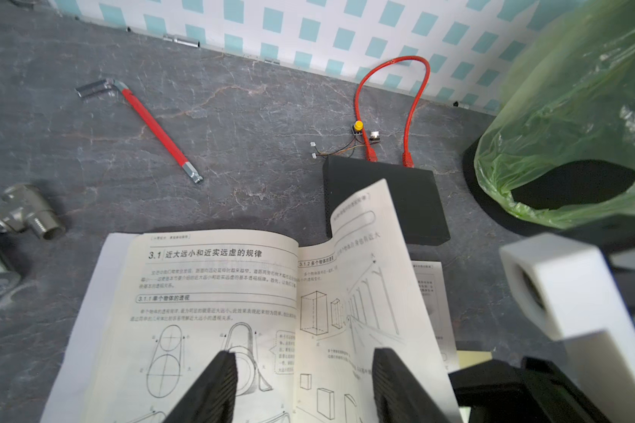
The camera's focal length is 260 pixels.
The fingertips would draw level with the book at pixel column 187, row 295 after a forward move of 5.0 in.
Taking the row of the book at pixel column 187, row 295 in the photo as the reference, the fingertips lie below it.
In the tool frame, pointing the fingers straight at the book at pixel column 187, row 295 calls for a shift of 4.3 in to the left and 3.3 in down.
